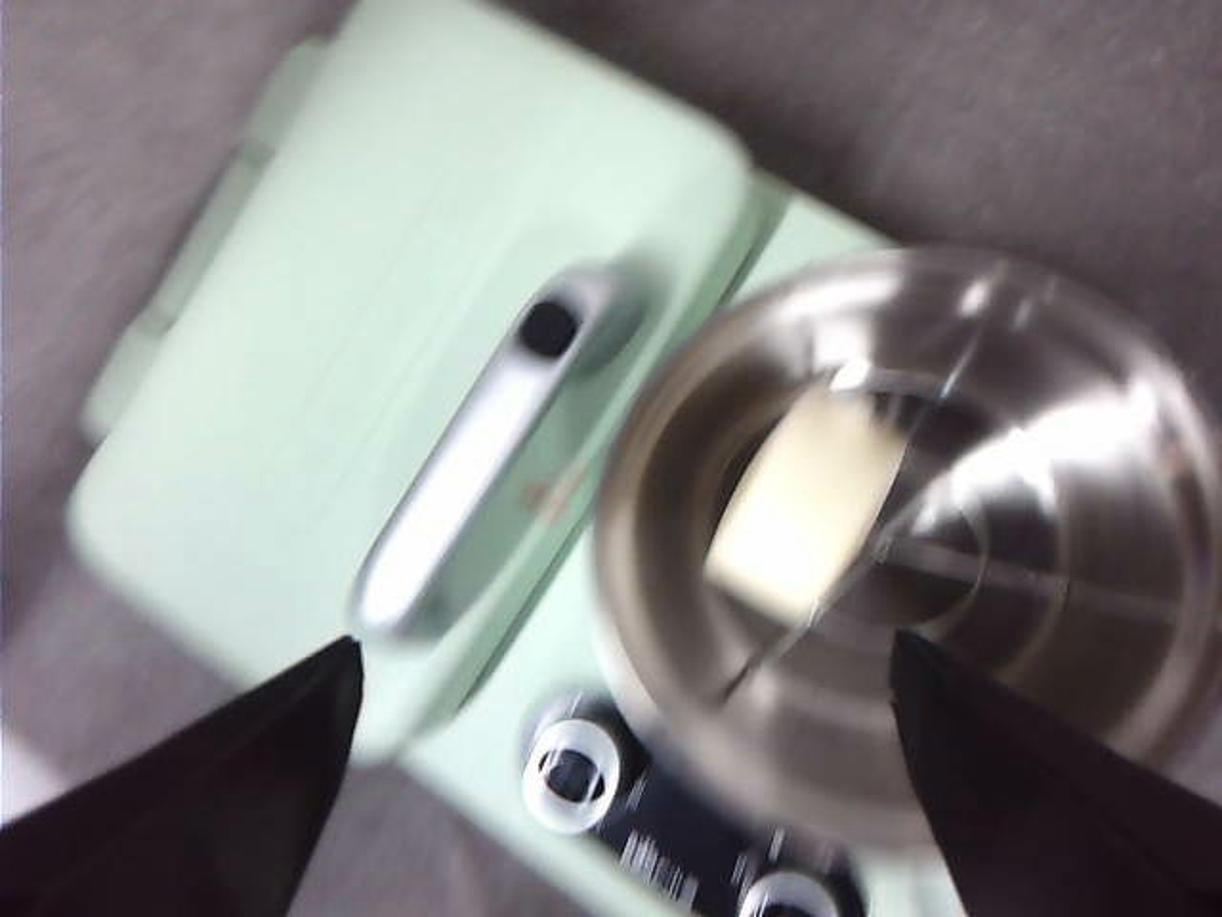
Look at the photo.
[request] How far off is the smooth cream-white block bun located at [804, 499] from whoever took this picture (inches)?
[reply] Approximately 9.1 inches
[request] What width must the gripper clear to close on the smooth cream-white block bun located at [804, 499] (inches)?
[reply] Approximately 1.4 inches
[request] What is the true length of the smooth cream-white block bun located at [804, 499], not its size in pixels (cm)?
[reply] Approximately 6.5 centimetres
